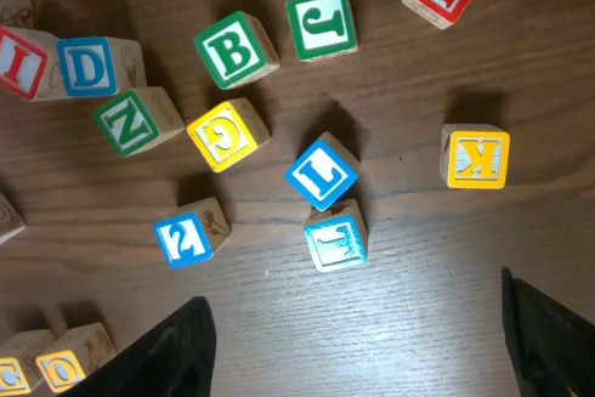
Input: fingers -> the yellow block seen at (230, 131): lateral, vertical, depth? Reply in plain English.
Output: I can touch the yellow block seen at (230, 131) with my fingertips by moving 0.063 m left, 0.005 m up and 0.130 m forward.
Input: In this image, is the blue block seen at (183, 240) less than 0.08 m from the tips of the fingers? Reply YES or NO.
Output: NO
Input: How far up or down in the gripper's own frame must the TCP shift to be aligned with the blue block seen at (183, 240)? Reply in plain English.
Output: The up/down offset of the blue block seen at (183, 240) from the tool axis, in the gripper's frame, is 0.059 m down.
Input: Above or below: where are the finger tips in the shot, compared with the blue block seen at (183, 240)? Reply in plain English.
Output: In the shot, the finger tips are below the blue block seen at (183, 240).
